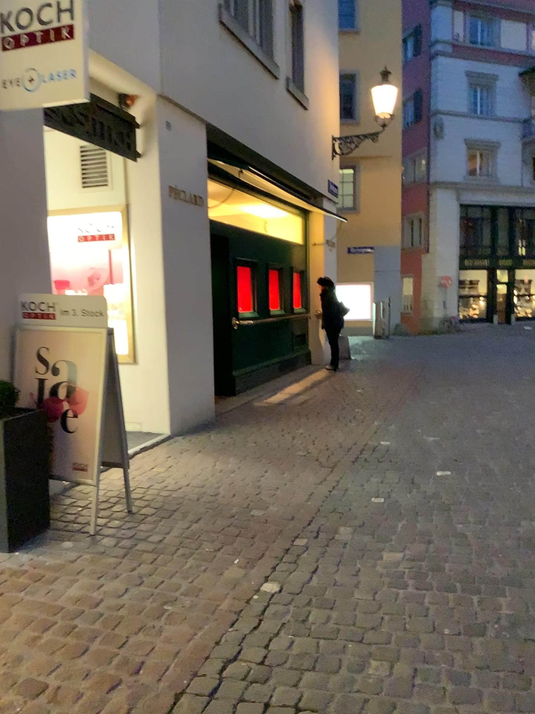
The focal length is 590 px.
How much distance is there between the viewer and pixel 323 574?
276 cm

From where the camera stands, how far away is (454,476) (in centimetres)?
402

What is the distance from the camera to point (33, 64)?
3168 mm

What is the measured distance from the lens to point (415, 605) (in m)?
2.42

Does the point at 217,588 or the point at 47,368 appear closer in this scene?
the point at 217,588

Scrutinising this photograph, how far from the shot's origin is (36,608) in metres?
2.52

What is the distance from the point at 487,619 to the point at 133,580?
1550 mm

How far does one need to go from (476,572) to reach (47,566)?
2.03m

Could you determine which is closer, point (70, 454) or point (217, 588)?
point (217, 588)

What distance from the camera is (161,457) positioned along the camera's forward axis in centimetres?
466

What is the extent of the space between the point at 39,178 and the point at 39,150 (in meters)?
0.17

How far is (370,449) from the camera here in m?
4.83

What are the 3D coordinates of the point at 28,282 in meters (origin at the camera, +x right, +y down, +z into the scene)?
(-1.49, -0.42, 3.69)

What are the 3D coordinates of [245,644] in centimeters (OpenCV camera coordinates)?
(-8, 113, 226)

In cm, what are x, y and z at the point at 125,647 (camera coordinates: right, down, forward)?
(-54, 114, 226)

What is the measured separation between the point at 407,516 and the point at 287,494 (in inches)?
33.3

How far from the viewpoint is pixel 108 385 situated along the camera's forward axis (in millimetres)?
3527

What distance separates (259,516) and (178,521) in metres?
0.48

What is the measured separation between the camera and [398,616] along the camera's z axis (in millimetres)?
2355

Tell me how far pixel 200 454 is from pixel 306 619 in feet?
8.13
